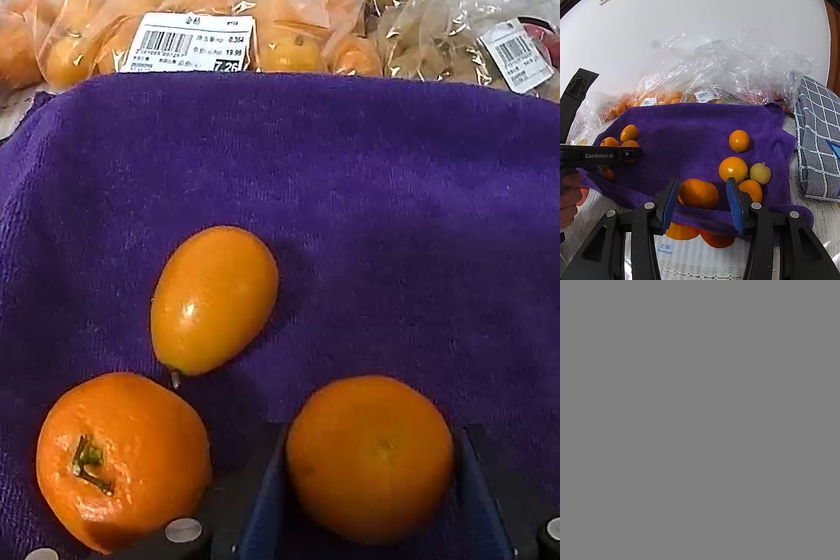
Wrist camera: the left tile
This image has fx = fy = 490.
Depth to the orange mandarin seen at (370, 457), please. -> approximately 95 millimeters
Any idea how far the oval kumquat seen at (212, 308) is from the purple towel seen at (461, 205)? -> approximately 110 millimeters
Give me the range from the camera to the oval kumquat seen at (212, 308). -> approximately 124 millimeters
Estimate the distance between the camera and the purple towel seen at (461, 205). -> approximately 180 millimeters
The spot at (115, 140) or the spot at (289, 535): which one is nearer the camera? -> the spot at (289, 535)
